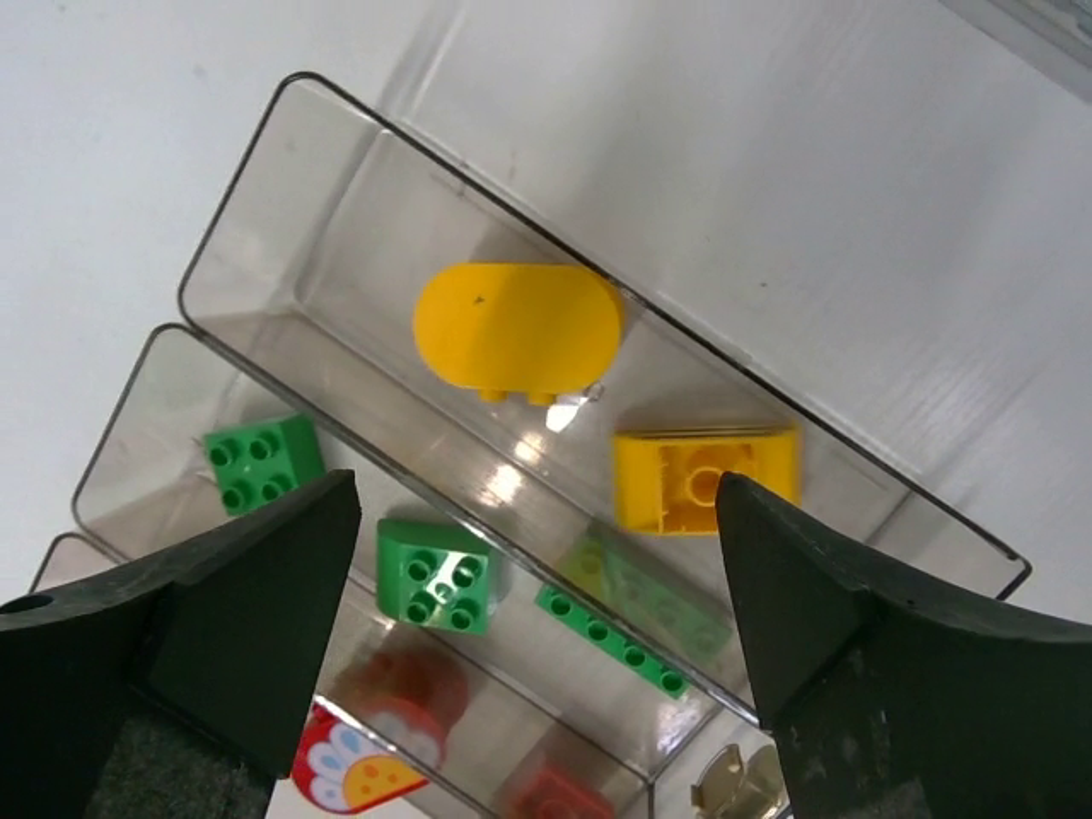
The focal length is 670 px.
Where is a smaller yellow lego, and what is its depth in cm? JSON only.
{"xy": [669, 473], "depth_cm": 21.4}
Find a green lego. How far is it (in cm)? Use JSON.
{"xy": [267, 459], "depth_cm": 23.3}
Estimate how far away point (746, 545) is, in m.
0.126
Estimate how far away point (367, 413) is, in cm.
24.9
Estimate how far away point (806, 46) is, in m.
0.204
